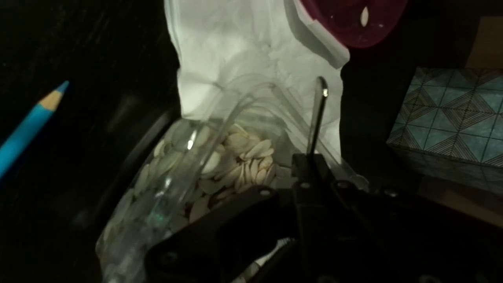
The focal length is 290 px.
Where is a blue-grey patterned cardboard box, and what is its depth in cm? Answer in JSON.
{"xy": [446, 136], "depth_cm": 32.7}
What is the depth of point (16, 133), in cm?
12.2
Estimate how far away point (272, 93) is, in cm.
21.0
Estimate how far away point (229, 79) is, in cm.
18.5
